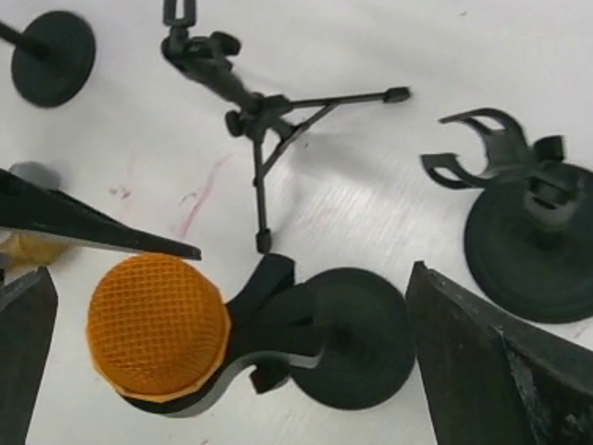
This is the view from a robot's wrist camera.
[INFO] the tripod stand at <205, 62> distance (gripper tips) (centimeters): 25
[INFO] the black clip-topped stand at <554, 246> distance (gripper tips) (centimeters): 35
